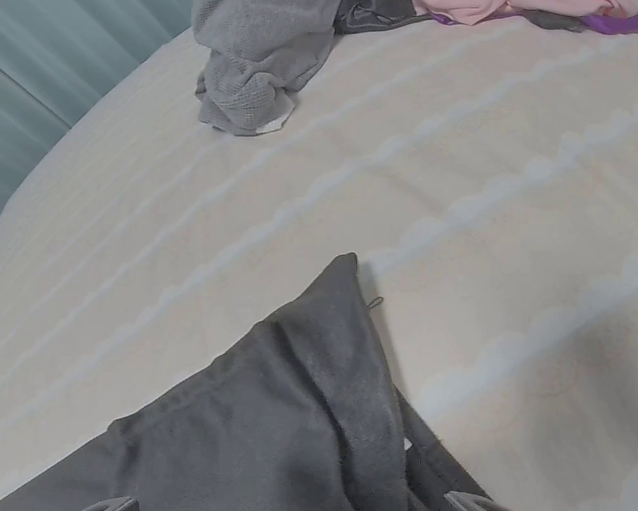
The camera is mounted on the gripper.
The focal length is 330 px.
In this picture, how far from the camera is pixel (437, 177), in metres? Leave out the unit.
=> 0.20
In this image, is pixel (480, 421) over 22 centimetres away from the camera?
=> No
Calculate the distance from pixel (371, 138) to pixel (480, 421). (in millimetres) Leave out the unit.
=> 195
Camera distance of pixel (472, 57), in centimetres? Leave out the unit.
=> 26
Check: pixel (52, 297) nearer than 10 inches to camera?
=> No
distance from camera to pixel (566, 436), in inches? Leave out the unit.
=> 4
